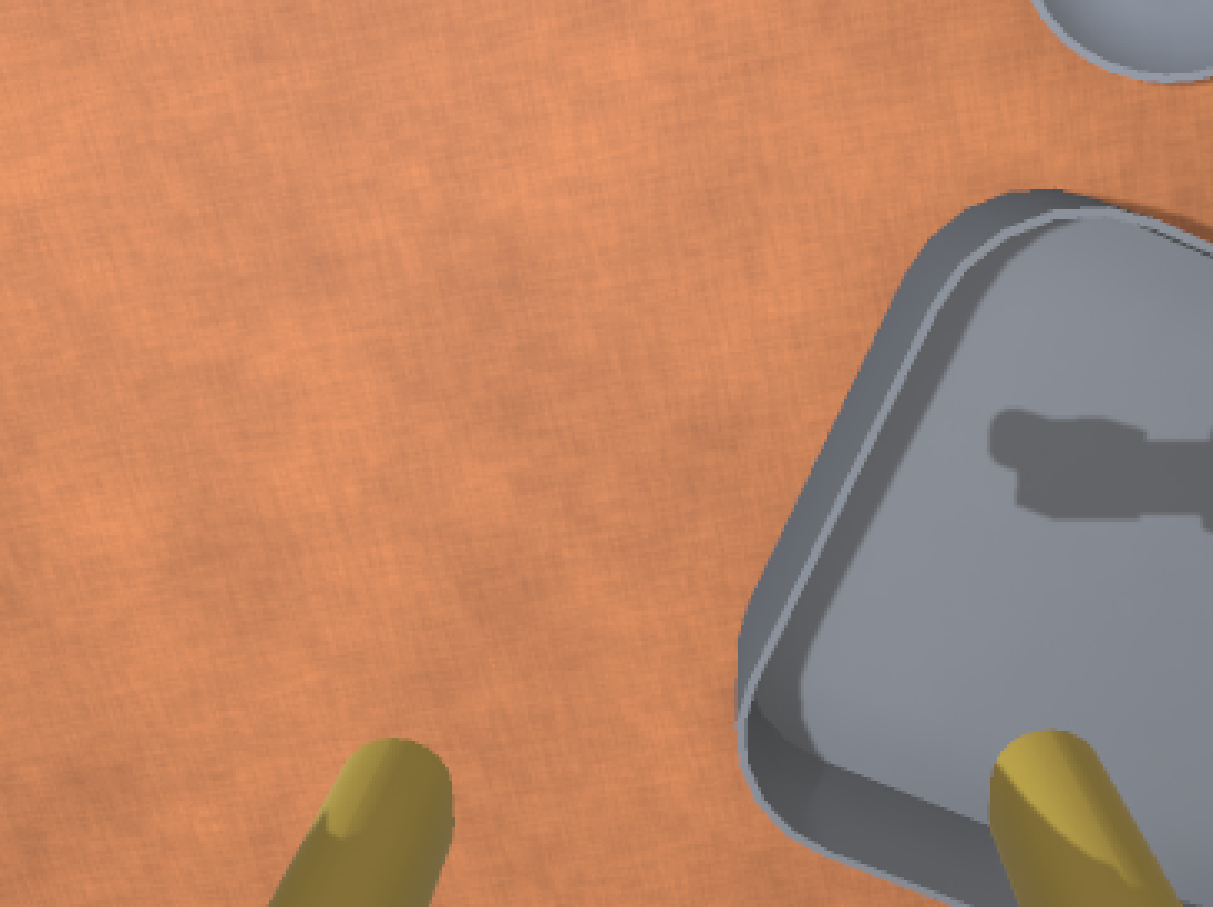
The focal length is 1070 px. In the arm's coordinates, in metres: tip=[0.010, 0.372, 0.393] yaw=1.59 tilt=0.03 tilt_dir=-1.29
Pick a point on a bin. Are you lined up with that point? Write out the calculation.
Bin: at (1194, 583)
Spot straight below the gripper: (737, 297)
Error right in the picture: about 0.188 m
Error up in the picture: about -0.121 m
Picture right, in the arm's axes = (cos(yaw), sin(yaw)) = (cos(1.59), sin(1.59)) = (-0.019, 1.000)
Picture up, in the arm's axes = (-sin(yaw), cos(yaw)) = (-1.000, -0.019)
Move = error right * picture right + error up * picture up = 0.188 * (-0.019, 1.000) + (-0.121) * (-1.000, -0.019) = (0.117, 0.190) m
Target = tip + move = (0.010, 0.372) + (0.117, 0.190) = (0.127, 0.562) m
Length of the move = sqrt(0.117^2 + 0.190^2) = 0.223 m
Lined up (within 0.02 m)? 0.223 >= 0.02, so no
